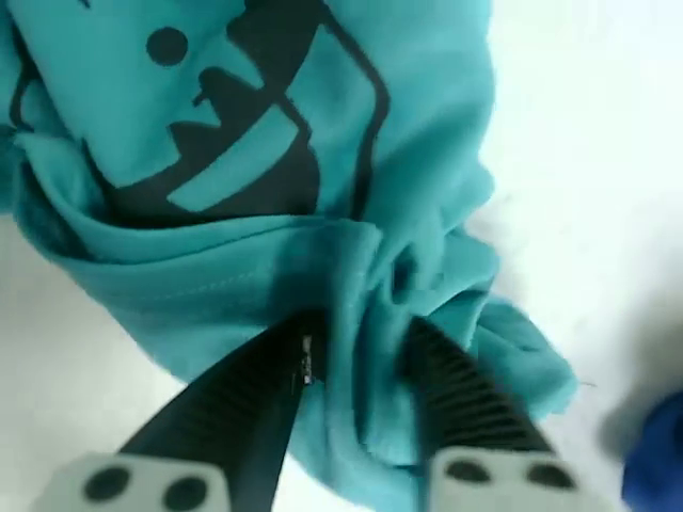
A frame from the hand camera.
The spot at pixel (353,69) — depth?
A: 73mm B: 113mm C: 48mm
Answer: B
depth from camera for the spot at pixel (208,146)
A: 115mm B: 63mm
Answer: A
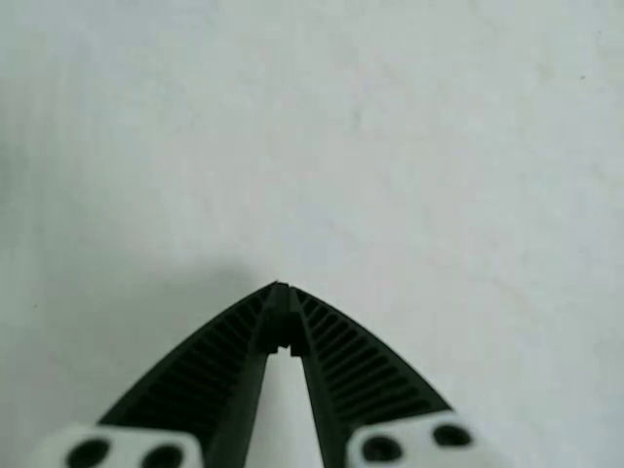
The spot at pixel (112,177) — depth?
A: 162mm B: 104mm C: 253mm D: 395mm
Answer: A
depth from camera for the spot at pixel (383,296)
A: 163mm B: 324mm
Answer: A
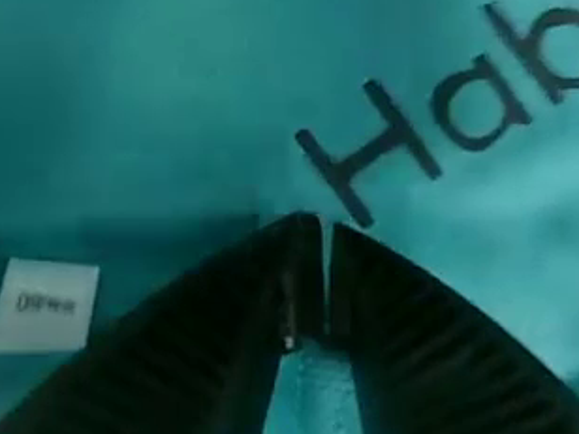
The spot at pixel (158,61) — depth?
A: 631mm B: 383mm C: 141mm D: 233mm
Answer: C
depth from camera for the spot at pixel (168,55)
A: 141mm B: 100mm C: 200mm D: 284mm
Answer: A
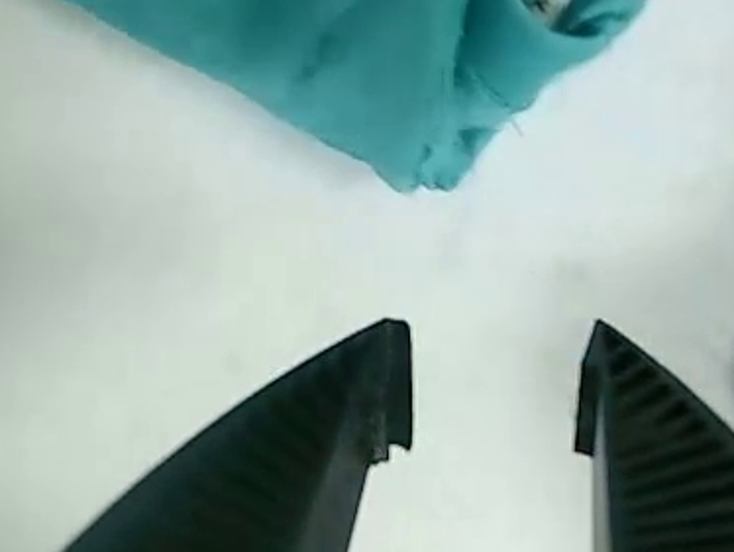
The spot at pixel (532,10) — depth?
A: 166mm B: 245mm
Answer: A
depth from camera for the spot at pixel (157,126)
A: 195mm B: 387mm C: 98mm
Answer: A
